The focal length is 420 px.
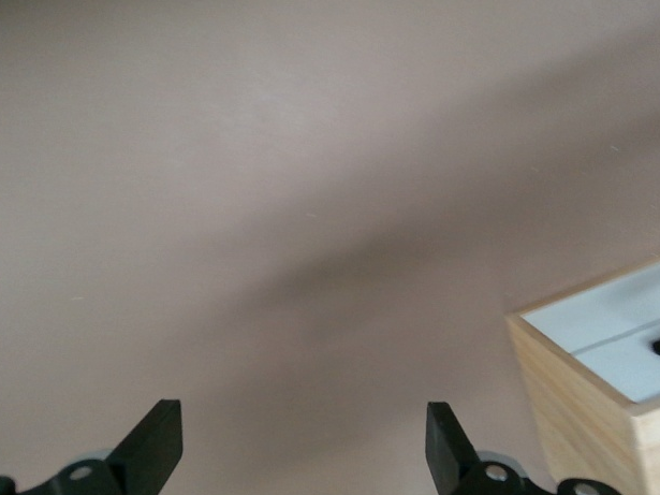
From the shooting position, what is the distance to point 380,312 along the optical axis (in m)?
0.495

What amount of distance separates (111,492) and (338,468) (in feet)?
1.661

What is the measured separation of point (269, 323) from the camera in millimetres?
488

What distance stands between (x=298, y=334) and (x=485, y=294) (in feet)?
0.753

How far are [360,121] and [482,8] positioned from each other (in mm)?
168

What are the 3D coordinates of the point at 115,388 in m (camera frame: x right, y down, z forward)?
(-0.257, 0.169, 0.493)

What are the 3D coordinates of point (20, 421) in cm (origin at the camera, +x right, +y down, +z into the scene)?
(-37.2, 20.9, 49.5)

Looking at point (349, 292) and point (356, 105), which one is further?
point (349, 292)

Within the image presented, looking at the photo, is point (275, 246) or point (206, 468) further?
point (206, 468)

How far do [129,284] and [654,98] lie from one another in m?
0.621

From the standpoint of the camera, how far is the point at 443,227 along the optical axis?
1.564 ft

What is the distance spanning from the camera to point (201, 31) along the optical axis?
1.351 feet

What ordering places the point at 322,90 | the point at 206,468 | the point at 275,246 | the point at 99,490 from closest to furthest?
1. the point at 99,490
2. the point at 322,90
3. the point at 275,246
4. the point at 206,468

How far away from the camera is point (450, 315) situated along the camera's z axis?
1.648 ft

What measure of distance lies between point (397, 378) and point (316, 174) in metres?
0.270

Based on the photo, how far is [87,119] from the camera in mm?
423

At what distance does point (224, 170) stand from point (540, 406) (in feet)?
1.526

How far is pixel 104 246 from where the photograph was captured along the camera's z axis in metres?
0.454

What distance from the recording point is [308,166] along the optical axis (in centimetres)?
45.0

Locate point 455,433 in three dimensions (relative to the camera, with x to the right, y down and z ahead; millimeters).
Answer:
(38, 56, 124)

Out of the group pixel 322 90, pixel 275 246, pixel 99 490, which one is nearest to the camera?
pixel 99 490

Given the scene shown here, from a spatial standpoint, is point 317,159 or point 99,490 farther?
point 317,159

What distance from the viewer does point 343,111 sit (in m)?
0.439
